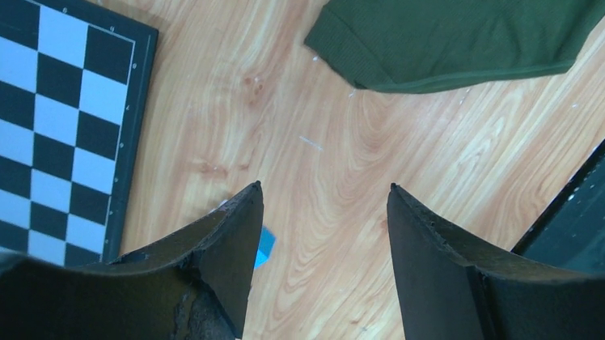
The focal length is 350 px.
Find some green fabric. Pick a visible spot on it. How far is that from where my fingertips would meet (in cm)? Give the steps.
Where the fingertips would meet: pixel (324, 190), depth ≈ 14.9 cm
Green fabric: pixel (442, 20), depth ≈ 24.7 cm
Forward = object depth - fingertip depth = 24.7 - 14.9 = 9.8 cm
Right of the fingertips ≈ 8.2 cm
Down from the fingertips ≈ -10.8 cm
Total distance = √(forward² + right² + down²) = √(9.8² + 8.2² + (-10.8)²) = 16.7 cm
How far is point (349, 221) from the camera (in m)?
0.328
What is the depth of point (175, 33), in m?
0.275
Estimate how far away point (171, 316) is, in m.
0.060
